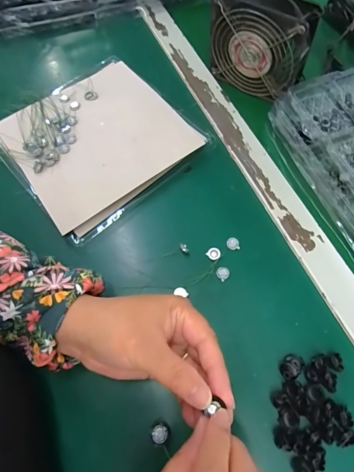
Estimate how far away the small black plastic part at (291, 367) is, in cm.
28.2
